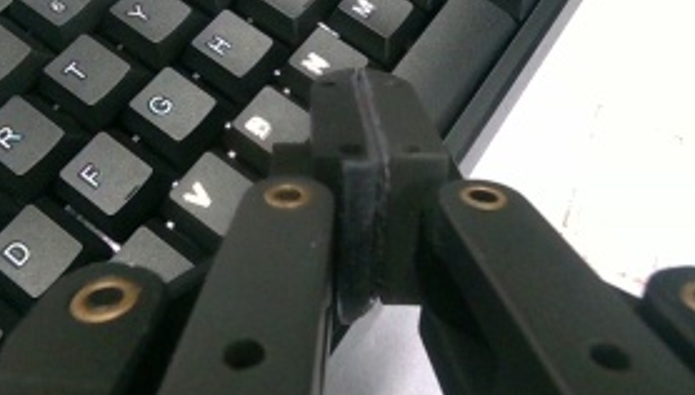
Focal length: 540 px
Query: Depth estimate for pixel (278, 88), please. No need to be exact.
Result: 0.11 m.
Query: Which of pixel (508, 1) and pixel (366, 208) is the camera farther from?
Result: Pixel (508, 1).
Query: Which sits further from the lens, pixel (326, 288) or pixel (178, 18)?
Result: Pixel (178, 18).
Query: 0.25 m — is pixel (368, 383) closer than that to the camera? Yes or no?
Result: Yes.
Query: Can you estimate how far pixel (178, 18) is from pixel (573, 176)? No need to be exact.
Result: 0.10 m.
